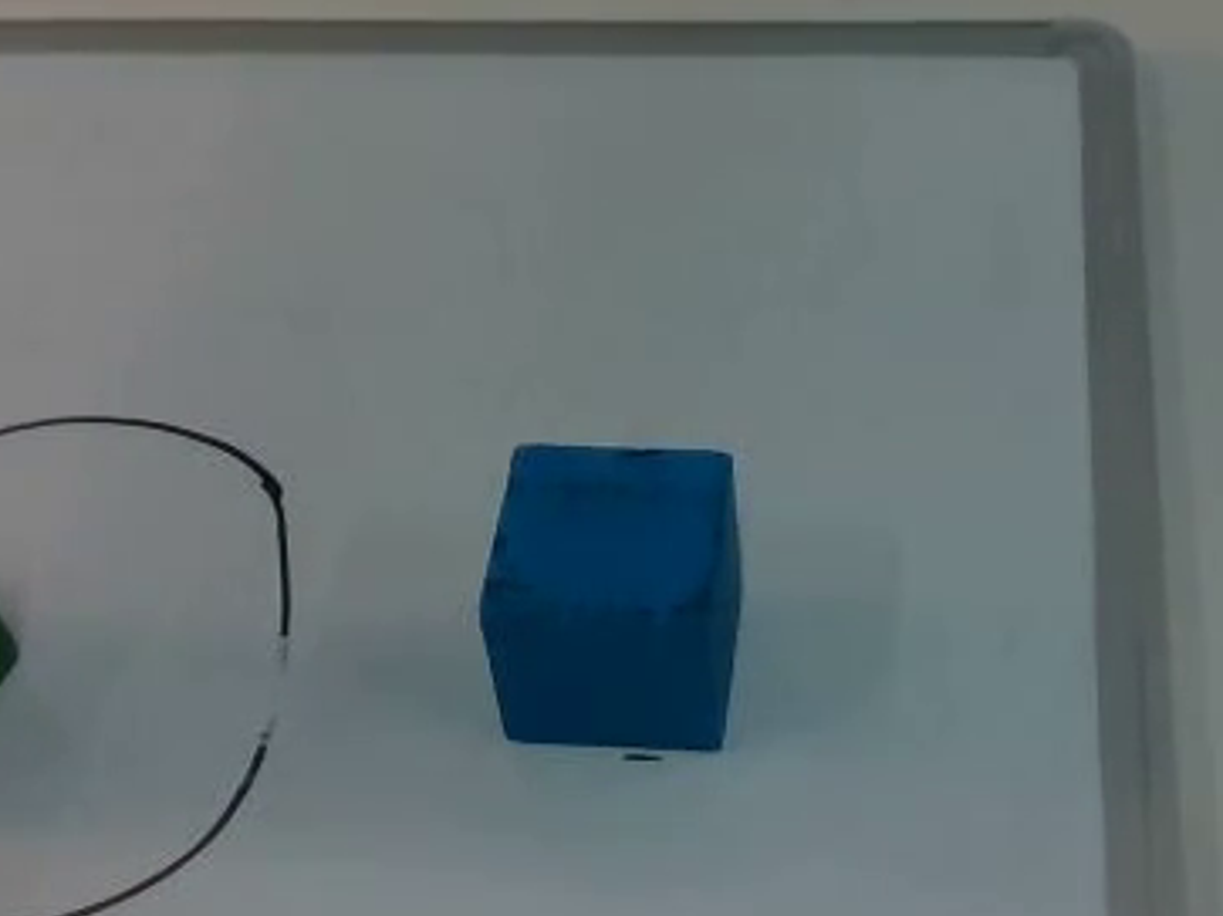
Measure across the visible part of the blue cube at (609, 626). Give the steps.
Real size ≈ 6.8 cm
Edges: (606, 744), (616, 450)
Apparent size = √((616 - 606)² + (744 - 450)²) = 294 px
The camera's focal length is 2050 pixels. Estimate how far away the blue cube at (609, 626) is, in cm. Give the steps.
Distance = focal length · real size / apparent size = 2050 · 6.8 / 294 = 47.4 cm
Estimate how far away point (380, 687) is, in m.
0.494
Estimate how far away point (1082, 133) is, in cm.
61.8
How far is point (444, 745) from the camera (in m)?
0.482
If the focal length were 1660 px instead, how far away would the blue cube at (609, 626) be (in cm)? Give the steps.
Distance = focal length · real size / apparent size = 1660 · 6.8 / 294 = 38.4 cm
